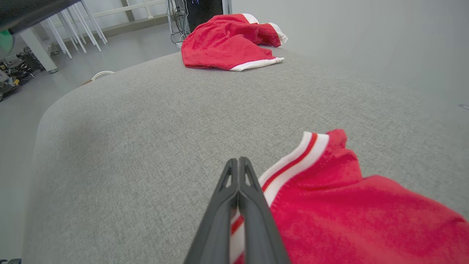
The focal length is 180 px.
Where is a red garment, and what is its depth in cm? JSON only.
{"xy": [220, 47], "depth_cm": 31.8}
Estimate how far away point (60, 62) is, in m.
2.004
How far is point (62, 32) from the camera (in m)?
2.167
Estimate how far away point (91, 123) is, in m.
0.239
